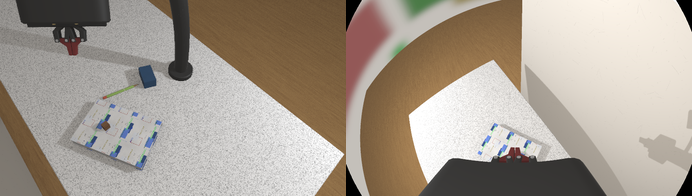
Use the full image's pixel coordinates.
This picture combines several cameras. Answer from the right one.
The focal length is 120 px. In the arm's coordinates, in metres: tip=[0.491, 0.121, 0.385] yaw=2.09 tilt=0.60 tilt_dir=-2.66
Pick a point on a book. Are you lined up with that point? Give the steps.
Book: pixel (503, 143)
Going straight down, the gripper lands at: (517, 151)
Error right in the picture ≈ -0.056 m
Error up in the picture ≈ 0.034 m
Picture right, in the arm's axes = (cos(yaw), sin(yaw)) = (cos(2.09), sin(2.09)) = (-0.496, 0.868)
Picture up, in the arm's axes = (-sin(yaw), cos(yaw)) = (-0.868, -0.496)
Move = error right × picture right + error up × picture up = -0.056 × (-0.496, 0.868) + 0.034 × (-0.868, -0.496) = (-0.002, -0.065) m
New position = tip + move = (0.491, 0.121) + (-0.002, -0.065) = (0.489, 0.056) m
Length of the move = √((-0.002)² + (-0.065)²) = 0.065 m
Lined up (within 0.02 m)? 0.065 ≥ 0.02, so no
